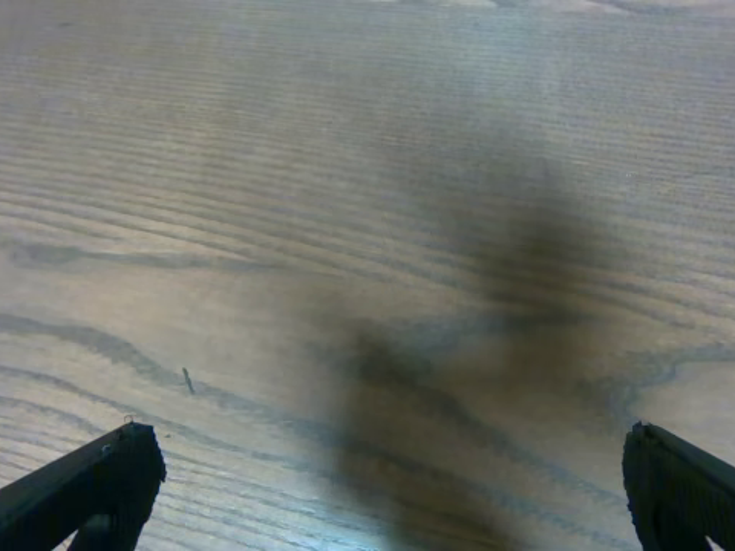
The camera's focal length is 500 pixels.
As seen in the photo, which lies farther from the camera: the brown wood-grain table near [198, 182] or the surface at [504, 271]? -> brown wood-grain table near [198, 182]
